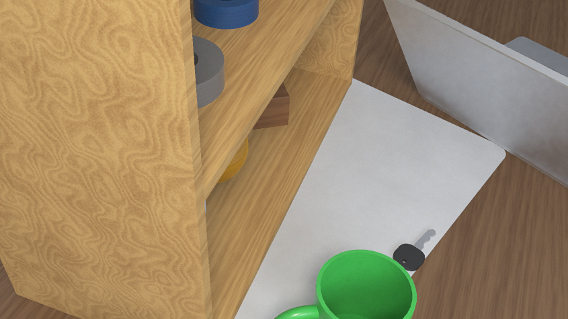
closest to lens, point <62, 284> or the key at pixel <413, 252>: point <62, 284>
depth to point <215, 199> (cm): 56.9
sensor-to-point <545, 155> distance (cm): 58.9
Euclidean the key at pixel <413, 252>–point <229, 180> (cm): 19.1
farther from camera (point <229, 180> vs point <159, 178>): point <229, 180>
distance camera to point <563, 176> (cm): 60.1
depth reading for point <146, 133> (cm): 30.2
d(point <62, 284>, point <159, 178>) (cm): 18.3
